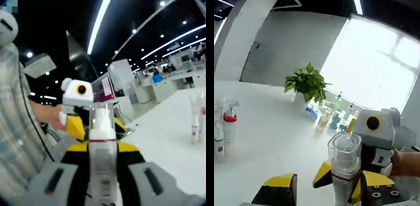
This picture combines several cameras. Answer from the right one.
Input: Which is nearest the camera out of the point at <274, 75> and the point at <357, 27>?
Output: point at <357, 27>
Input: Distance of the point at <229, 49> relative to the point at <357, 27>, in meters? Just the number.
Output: 2.60
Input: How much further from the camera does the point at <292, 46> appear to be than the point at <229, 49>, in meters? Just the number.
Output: 0.75
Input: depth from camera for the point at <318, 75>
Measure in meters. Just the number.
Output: 1.10
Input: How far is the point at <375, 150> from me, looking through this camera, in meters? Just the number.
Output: 0.19
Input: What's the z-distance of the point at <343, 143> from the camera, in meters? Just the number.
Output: 0.11
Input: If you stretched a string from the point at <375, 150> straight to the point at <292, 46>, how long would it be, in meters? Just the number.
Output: 3.01
